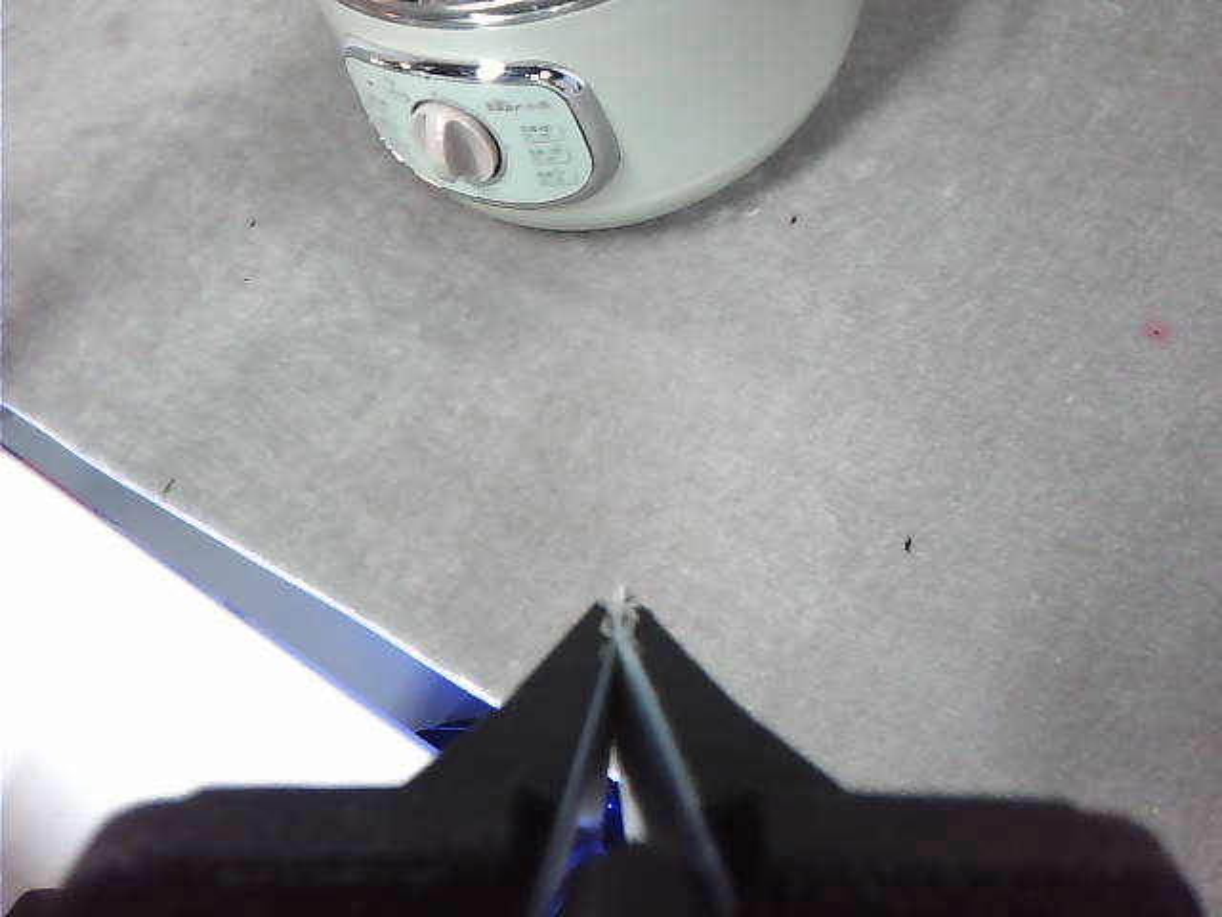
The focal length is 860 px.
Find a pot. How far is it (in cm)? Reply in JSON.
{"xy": [611, 98], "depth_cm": 32.9}
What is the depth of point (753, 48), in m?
0.334
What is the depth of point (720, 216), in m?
0.413
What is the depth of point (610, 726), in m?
0.113
